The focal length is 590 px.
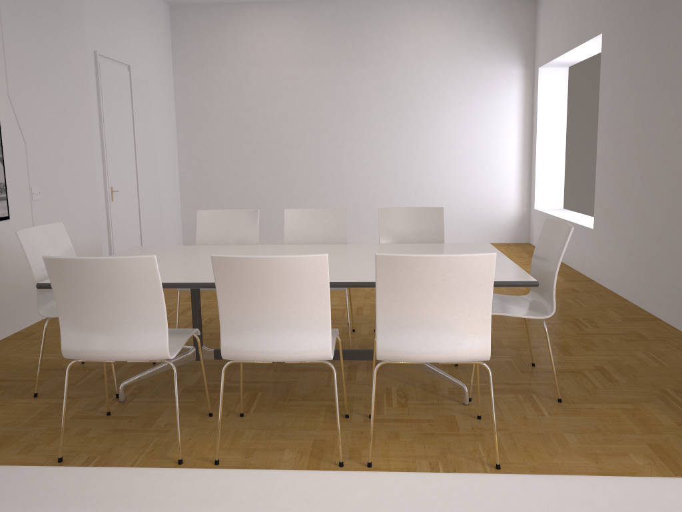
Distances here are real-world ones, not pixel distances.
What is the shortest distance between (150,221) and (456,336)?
6.11 m

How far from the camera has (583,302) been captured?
5.20 m

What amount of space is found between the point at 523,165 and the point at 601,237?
9.36 feet

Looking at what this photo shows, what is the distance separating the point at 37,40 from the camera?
4914 mm

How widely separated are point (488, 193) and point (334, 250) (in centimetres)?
539

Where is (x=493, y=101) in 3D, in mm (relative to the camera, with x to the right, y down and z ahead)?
(2175, -2028, 8403)

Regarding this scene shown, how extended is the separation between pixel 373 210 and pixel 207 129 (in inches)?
108

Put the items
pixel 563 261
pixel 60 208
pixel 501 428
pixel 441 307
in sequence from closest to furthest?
pixel 441 307 → pixel 501 428 → pixel 60 208 → pixel 563 261

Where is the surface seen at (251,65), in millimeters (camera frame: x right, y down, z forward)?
(-1296, -2581, 8541)

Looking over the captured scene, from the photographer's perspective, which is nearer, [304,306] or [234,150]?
[304,306]

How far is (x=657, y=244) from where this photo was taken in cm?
467

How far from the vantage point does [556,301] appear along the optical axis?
17.2ft

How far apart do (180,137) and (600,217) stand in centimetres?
589

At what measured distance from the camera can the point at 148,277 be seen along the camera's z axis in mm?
2425

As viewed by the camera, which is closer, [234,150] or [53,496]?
[53,496]

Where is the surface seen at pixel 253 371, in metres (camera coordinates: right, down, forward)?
(-0.54, 0.79, 3.67)

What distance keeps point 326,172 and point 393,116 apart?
1273mm

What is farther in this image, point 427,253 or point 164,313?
point 427,253

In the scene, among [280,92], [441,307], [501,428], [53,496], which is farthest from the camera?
[280,92]

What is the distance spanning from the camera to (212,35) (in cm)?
851

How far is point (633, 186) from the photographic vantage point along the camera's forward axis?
5114 mm

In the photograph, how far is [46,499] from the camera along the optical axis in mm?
799

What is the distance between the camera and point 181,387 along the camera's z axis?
343cm
